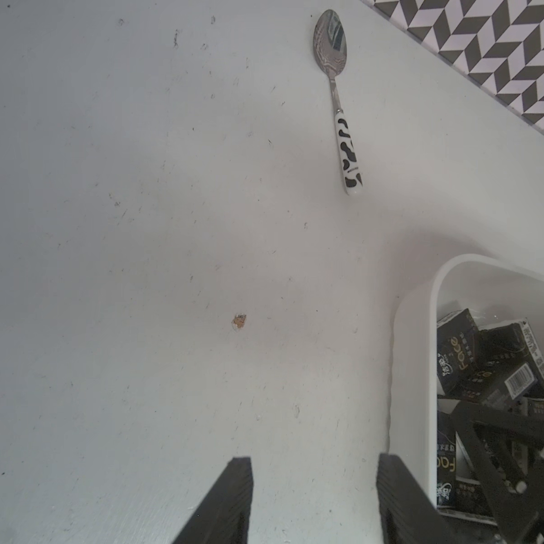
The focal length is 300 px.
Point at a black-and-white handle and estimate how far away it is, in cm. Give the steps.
Position in the image: (352, 176)
Edge pixels: (337, 110), (355, 194)
Size in the image = sqrt((355 - 337)**2 + (194 - 110)**2) = 86 px
Actual size ~ 8.9 cm
Distance from the camera = focal length * actual size / size in the image = 300 * 8.9 / 86 = 31.0 cm
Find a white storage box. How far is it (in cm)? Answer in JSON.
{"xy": [502, 291], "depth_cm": 28.5}
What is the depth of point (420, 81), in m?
0.375
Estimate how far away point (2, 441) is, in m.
0.175
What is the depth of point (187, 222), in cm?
23.8
